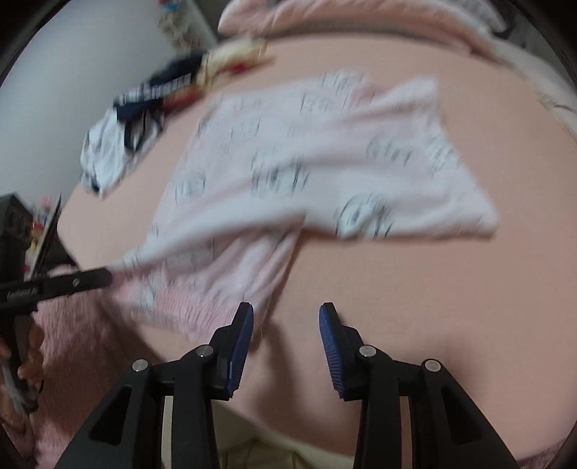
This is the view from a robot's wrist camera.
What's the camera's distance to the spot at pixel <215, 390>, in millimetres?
The spot at pixel <215, 390> sits about 62 millimetres away.
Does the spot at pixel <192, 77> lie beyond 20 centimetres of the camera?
Yes
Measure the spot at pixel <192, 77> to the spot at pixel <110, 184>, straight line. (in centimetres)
Somewhere around 30.0 centimetres.
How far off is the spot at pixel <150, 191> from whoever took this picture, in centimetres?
About 27.6 centimetres from the camera.
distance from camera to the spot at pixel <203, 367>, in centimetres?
Maybe 6.7 centimetres.
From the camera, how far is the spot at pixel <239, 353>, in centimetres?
About 8.2 centimetres.
